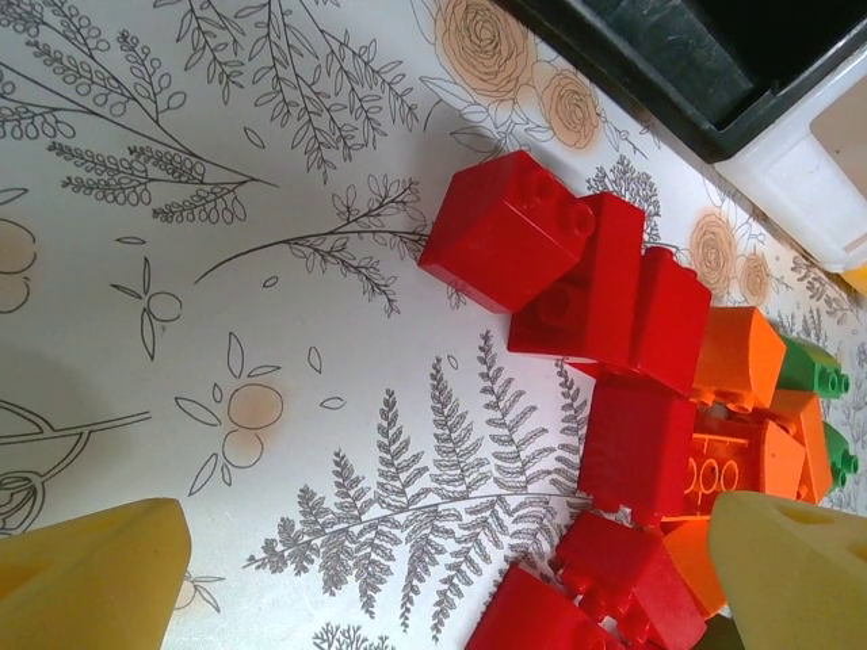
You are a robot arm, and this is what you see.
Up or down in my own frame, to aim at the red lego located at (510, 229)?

up

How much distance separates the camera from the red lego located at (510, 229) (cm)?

13.6

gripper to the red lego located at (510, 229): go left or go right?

right

